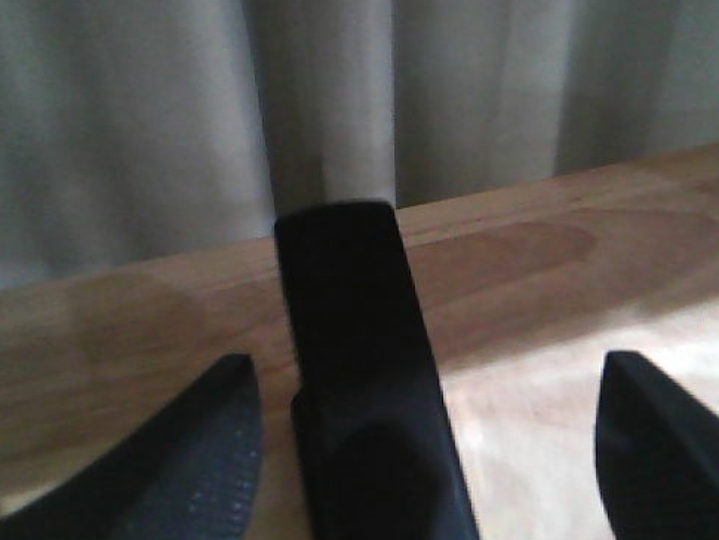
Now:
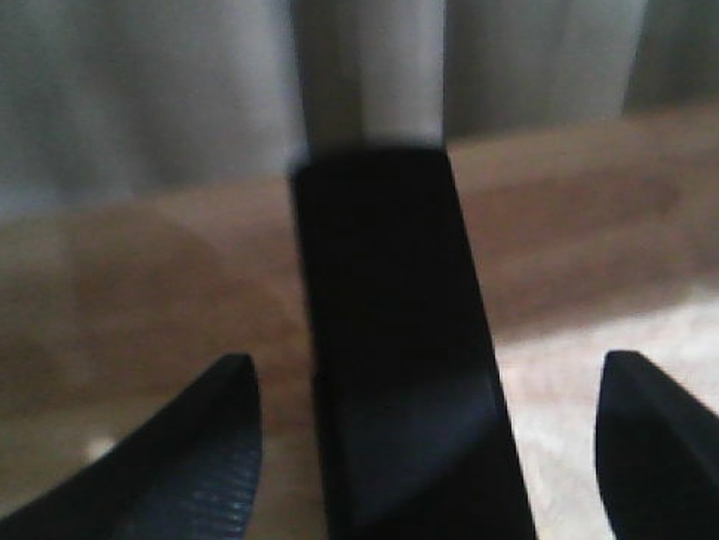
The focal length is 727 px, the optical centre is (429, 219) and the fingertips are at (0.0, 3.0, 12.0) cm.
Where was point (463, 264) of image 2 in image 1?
[410, 294]
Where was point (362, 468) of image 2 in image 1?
[337, 449]
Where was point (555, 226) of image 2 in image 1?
[489, 271]
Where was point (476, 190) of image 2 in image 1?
[420, 244]
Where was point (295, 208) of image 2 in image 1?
[276, 250]
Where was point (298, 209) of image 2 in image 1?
[278, 251]
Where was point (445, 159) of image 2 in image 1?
[392, 213]
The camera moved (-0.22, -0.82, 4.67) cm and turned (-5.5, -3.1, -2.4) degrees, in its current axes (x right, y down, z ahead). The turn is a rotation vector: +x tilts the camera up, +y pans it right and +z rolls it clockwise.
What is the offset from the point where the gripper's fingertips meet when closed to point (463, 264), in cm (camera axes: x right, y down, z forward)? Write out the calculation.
In image 1: (410, 294)
Lens distortion: small
Corrected for the turn = (410, 294) rotated by (5.5, 3.1, 2.4) degrees = (448, 224)
Shift in y = 224 − 264 = -40 px
Pixels from centre = 224 − 219 = 5 px
Depth = (focal length × move down − pixels from centre × move ahead) ÷ shift = (727 × (-0.82) − 5 × 4.67) ÷ (-40) = (-596.14 − 23.35) ÷ (-40) = -619.49 ÷ (-40) = 15.5 cm
Right of the camera = (x − centre x) × depth ÷ focal length = (463 − 429) × 15.5 ÷ 727 = 0.7 cm
Down from the camera = (y − centre y) × depth ÷ focal length = (264 − 219) × 15.5 ÷ 727 = 1.0 cm
Offset = (right, down, depth) − fingertips = (0.7, 1.0, 15.5) − (0.0, 3.0, 12.0) = (0.7, -2.0, 3.5) cm
Between the fingers? no
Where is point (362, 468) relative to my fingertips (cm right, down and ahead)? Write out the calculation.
In image 1: (337, 449)
Lens distortion: small
Corrected for the turn = (337, 449) rotated by (5.5, 3.1, 2.4) degrees = (371, 370)
Shift in y = 370 − 468 = -98 px
Pixels from centre = 370 − 219 = 151 px
Depth = (focal length × move down − pixels from centre × move ahead) ÷ shift = (727 × (-0.82) − 151 × 4.67) ÷ (-98) = (-596.14 − 705.17) ÷ (-98) = -1301.31 ÷ (-98) = 13.3 cm
Right of the camera = (x − centre x) × depth ÷ focal length = (362 − 429) × 13.3 ÷ 727 = -1.2 cm
Down from the camera = (y − centre y) × depth ÷ focal length = (468 − 219) × 13.3 ÷ 727 = 4.6 cm
Offset = (right, down, depth) − fingertips = (-1.2, 4.6, 13.3) − (0.0, 3.0, 12.0) = (-1.2, 1.6, 1.3) cm
Between the fingers? no
